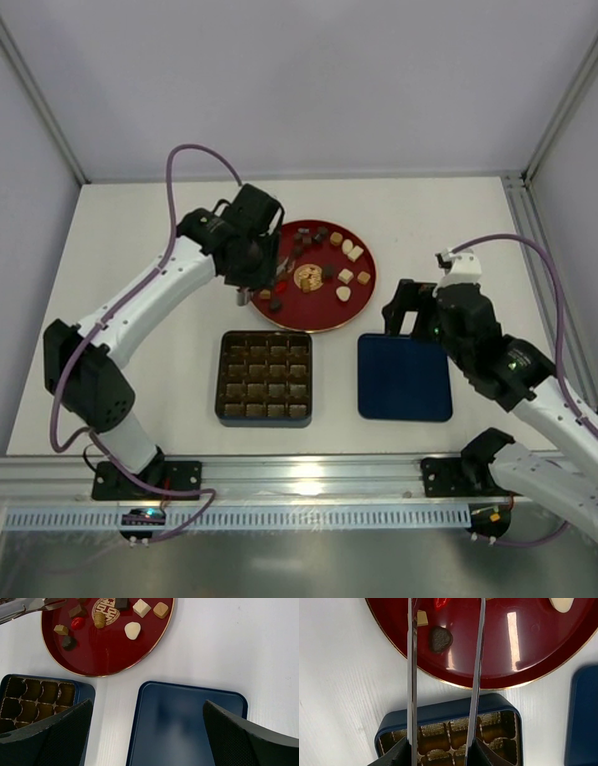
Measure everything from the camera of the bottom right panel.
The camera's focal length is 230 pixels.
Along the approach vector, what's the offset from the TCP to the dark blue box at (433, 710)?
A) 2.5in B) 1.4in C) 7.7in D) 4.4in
D) 4.4in
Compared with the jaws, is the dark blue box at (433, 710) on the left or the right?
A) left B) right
A) left
